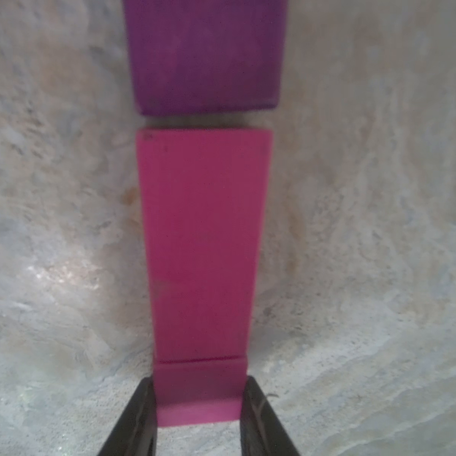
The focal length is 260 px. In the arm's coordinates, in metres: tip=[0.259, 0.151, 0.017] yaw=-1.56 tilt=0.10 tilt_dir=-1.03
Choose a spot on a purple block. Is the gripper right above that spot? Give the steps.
Purple block: at (206, 48)
Where the gripper would land: (199, 385)
Gap right in the picture: about -0.001 m
Gap up in the picture: about 0.095 m
Picture right, in the arm's axes = (cos(yaw), sin(yaw)) = (cos(-1.56), sin(-1.56)) = (0.011, -1.000)
Picture up, in the arm's axes = (-sin(yaw), cos(yaw)) = (1.000, 0.011)
Move = gap right * picture right + gap up * picture up = -0.001 * (0.011, -1.000) + 0.095 * (1.000, 0.011) = (0.095, 0.002) m
Target = tip + move = (0.259, 0.151) + (0.095, 0.002) = (0.354, 0.153) m
Distance to move = sqrt(0.095^2 + 0.002^2) = 0.095 m
Lined up (within 0.02 m)? 0.095 >= 0.02, so no
